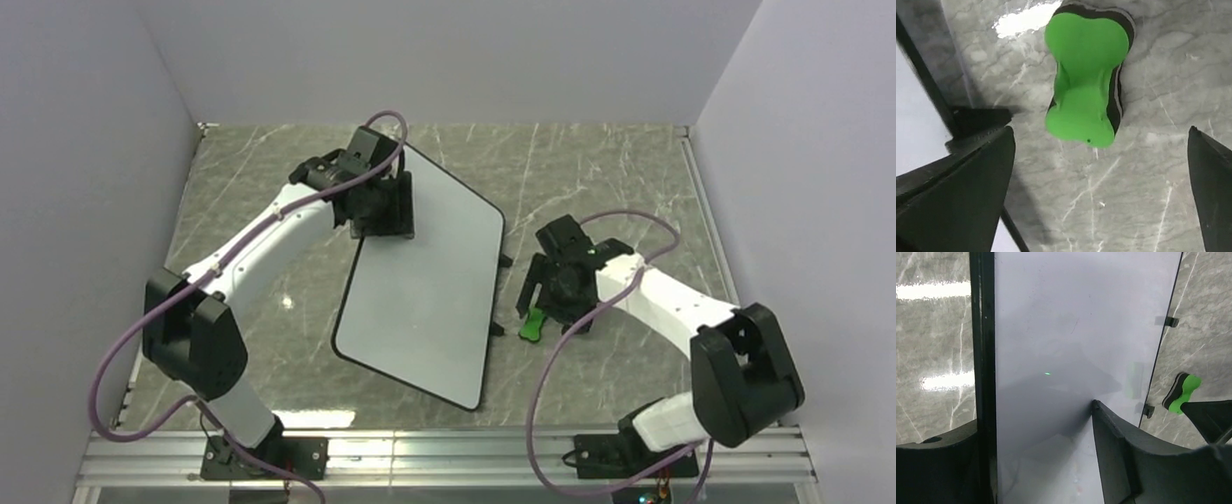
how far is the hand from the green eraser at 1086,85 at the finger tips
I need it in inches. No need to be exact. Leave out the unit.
1

